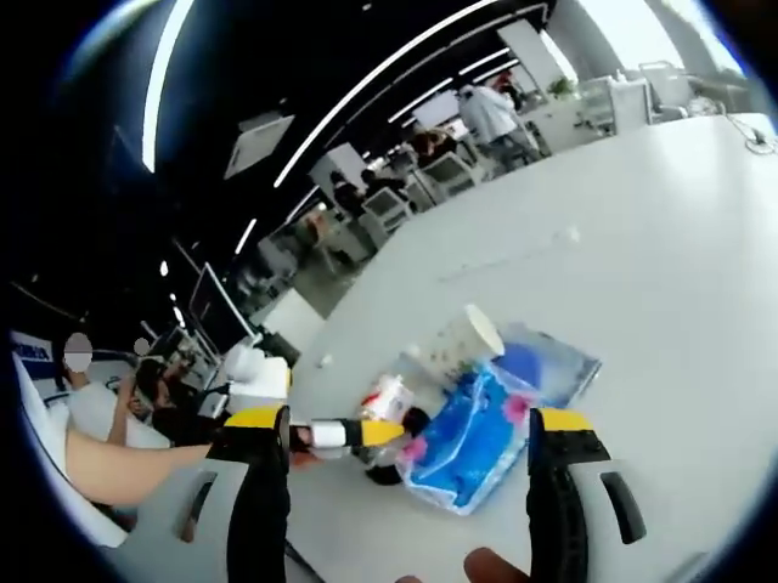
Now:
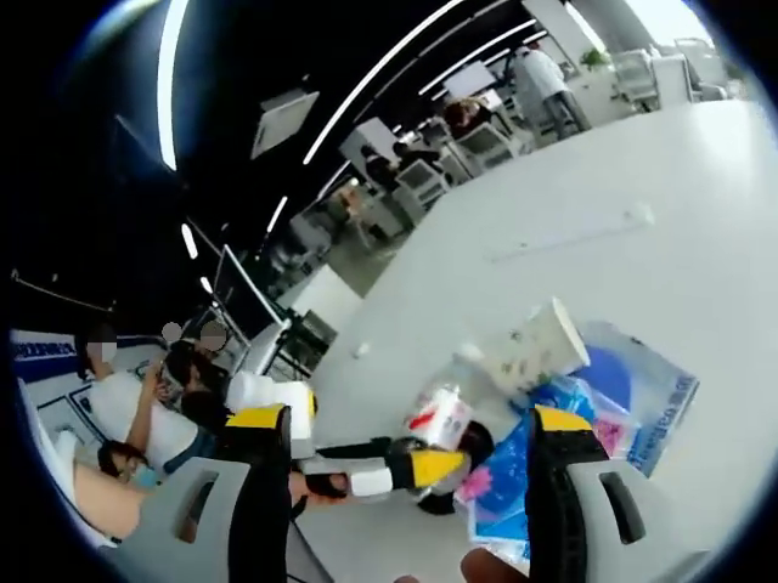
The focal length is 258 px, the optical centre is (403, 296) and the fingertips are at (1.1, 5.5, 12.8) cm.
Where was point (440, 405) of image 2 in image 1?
[386, 387]
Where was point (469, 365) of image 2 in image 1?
[412, 360]
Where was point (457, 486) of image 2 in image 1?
[398, 452]
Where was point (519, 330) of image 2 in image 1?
[444, 329]
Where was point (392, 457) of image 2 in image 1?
[345, 422]
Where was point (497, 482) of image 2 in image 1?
[430, 447]
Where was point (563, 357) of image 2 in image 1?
[474, 346]
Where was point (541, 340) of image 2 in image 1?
[456, 334]
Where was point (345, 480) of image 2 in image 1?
[309, 432]
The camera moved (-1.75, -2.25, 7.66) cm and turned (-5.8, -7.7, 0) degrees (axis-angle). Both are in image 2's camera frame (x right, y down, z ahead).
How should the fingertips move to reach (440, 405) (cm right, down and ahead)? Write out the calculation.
In image 1: (386, 387)
Lens distortion: small
Without the rotation = (386, 387) rotated by (5.8, 7.7, 0) degrees = (421, 359)
Disparity in y = 359 - 405 = -46 px
Pixels from centre = 359 - 296 = 63 px
Depth = (focal length × move down - pixels from centre × move ahead) / disparity = (258 × (-2.25) - 63 × 7.66) / (-46) = (-580.5 - 482.58) / (-46) = -1063.08 / (-46) = 23.1 cm
Right of the camera ≈ 3.5 cm
Down from the camera ≈ 10.4 cm
From the fingertips = (right, down, depth) - fingertips = (3.5, 10.4, 23.1) - (1.1, 5.5, 12.8) = (2.4, 4.9, 10.3) cm
Would the fingertips close on that exact spot? no
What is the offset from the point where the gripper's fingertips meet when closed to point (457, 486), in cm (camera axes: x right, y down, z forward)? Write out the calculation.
In image 1: (398, 452)
Lens distortion: too large to triangulate
Depth by eye ≈ 19.2 cm
Right of the camera ≈ 5.1 cm
Down from the camera ≈ 18.1 cm
From the fingertips = (right, down, depth) - fingertips = (5.1, 18.1, 19.2) - (1.1, 5.5, 12.8) = (4.0, 12.6, 6.4) cm
Would the fingertips close on that exact spot? no
